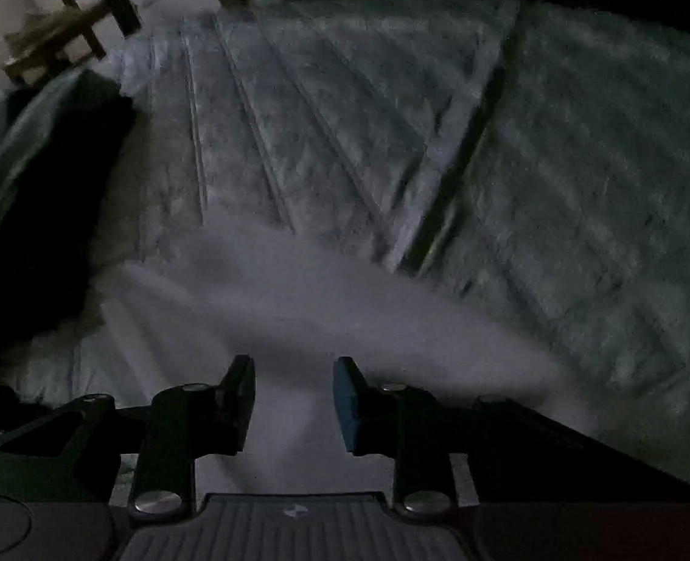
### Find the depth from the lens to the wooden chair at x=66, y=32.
About 1.082 meters.

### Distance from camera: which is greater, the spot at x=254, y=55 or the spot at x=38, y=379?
The spot at x=254, y=55.

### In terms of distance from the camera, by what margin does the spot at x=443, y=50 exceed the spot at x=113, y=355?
About 0.125 meters.

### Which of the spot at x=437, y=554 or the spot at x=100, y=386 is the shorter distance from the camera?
The spot at x=437, y=554.

